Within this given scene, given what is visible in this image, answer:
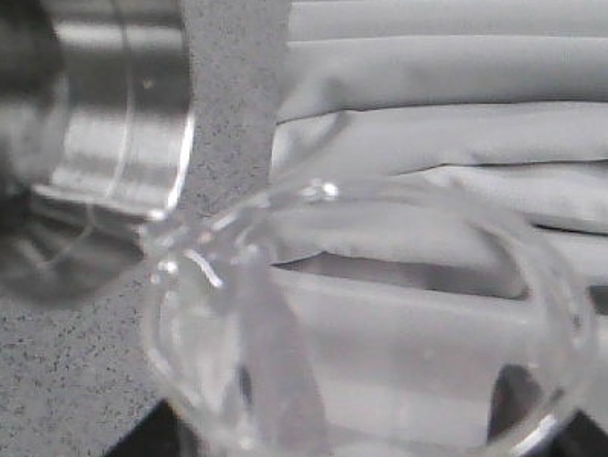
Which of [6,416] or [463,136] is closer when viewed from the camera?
[6,416]

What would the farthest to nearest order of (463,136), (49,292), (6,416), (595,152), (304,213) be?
1. (463,136)
2. (595,152)
3. (6,416)
4. (304,213)
5. (49,292)

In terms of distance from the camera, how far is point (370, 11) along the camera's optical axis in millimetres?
560

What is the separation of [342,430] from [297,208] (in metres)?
0.04

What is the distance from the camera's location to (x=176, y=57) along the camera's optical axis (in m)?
0.10

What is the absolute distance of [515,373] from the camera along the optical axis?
11.4 centimetres

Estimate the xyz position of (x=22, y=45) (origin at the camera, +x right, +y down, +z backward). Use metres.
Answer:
(-0.034, -0.022, -0.095)

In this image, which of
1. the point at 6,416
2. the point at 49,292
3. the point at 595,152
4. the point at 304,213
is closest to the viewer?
the point at 49,292

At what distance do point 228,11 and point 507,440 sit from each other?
428 mm

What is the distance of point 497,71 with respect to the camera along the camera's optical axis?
518mm

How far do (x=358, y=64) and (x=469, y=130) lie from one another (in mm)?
102

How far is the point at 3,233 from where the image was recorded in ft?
0.30

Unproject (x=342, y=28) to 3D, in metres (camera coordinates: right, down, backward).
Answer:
(0.030, -0.153, -0.569)

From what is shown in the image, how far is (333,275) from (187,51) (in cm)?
4.1

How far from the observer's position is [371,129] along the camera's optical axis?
0.55m

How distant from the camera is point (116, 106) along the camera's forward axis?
4.07 inches

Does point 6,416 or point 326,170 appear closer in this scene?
point 6,416

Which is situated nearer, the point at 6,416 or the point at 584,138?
the point at 6,416

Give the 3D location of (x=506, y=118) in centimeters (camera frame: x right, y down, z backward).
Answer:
(14.1, -7.7, -51.0)

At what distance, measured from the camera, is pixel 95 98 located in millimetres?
103

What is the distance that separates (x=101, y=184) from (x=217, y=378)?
3.0 cm

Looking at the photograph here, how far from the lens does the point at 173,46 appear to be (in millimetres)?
102

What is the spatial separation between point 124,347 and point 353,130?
0.784 feet
